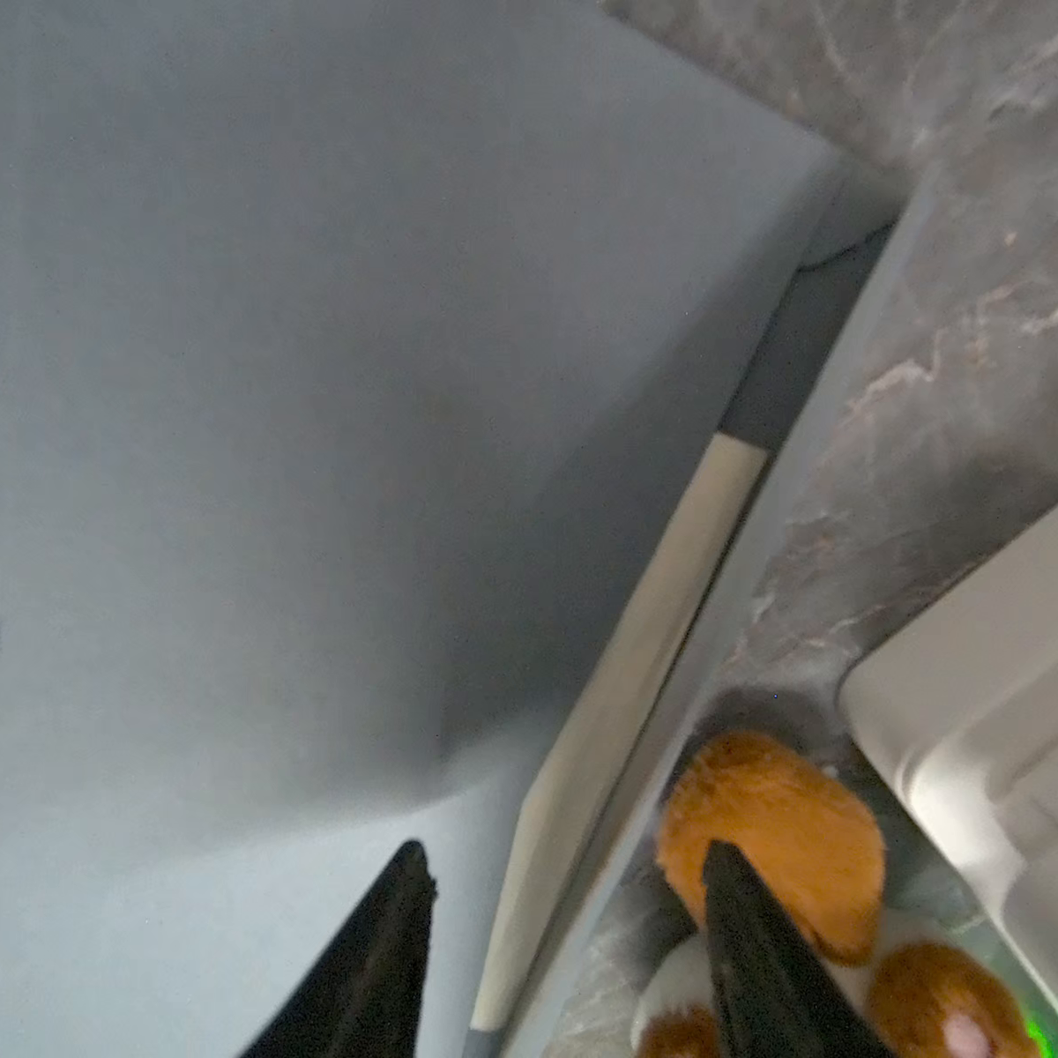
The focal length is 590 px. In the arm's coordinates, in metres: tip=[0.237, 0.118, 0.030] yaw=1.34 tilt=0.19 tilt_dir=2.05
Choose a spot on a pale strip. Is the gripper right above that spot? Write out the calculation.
Pale strip: pixel (634, 659)
Where the gripper would land: (569, 784)
Offset right in the image ≈ 0.012 m
Offset up in the image ≈ 0.024 m
Image right, in the arm's axes = (cos(yaw), sin(yaw)) = (cos(1.34), sin(1.34)) = (0.229, 0.973)
Image up, in the arm's axes = (-sin(yaw), cos(yaw)) = (-0.973, 0.229)
Move = offset right × image right + offset up × image up = 0.012 × (0.229, 0.973) + 0.024 × (-0.973, 0.229) = (-0.021, 0.017) m
Target = tip + move = (0.237, 0.118) + (-0.021, 0.017) = (0.216, 0.135) m
Distance to move = √((-0.021)² + 0.017²) = 0.027 m
Lined up (within 0.02 m)? 0.027 ≥ 0.02, so no
